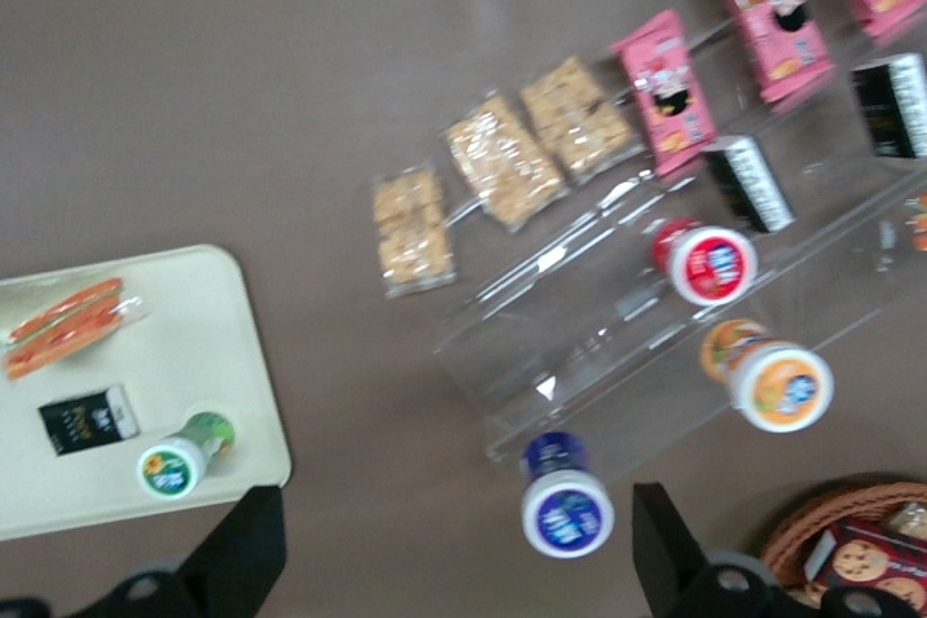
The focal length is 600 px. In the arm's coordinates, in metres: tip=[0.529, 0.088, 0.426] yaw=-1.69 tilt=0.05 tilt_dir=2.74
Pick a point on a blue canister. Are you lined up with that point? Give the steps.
Blue canister: at (567, 498)
Going straight down, the gripper lands at: (499, 260)
Offset right in the picture ≈ 0.045 m
Offset up in the picture ≈ -0.123 m
Picture right, in the arm's axes = (cos(yaw), sin(yaw)) = (cos(-1.69), sin(-1.69)) = (-0.119, -0.993)
Picture up, in the arm's axes = (-sin(yaw), cos(yaw)) = (0.993, -0.119)
Move = offset right · picture right + offset up · picture up = 0.045 · (-0.119, -0.993) + (-0.123) · (0.993, -0.119) = (-0.127, -0.030) m
Goal = tip + move = (0.529, 0.088) + (-0.127, -0.030) = (0.402, 0.058) m
Length of the move = √((-0.127)² + (-0.030)²) = 0.130 m
Lined up (within 0.02 m)? 0.130 ≥ 0.02, so no
